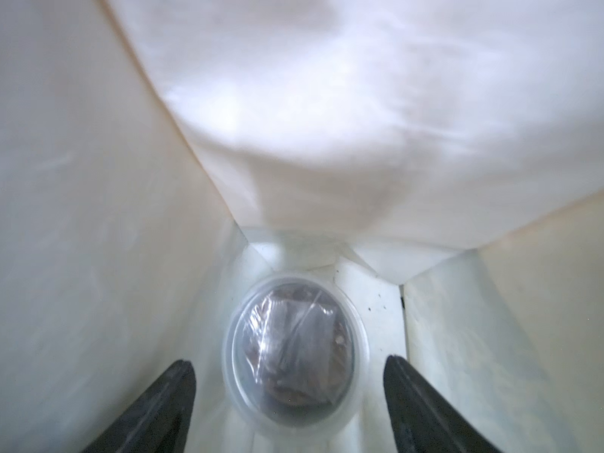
Query: Quick one: depth of the spot at pixel column 418, row 382 (meters)?
Result: 0.079 m
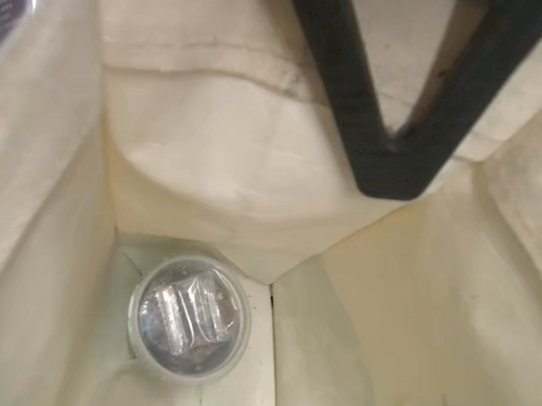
Query: Quick one: depth of the spot at pixel column 532, row 157 (meters)?
Result: 0.130 m
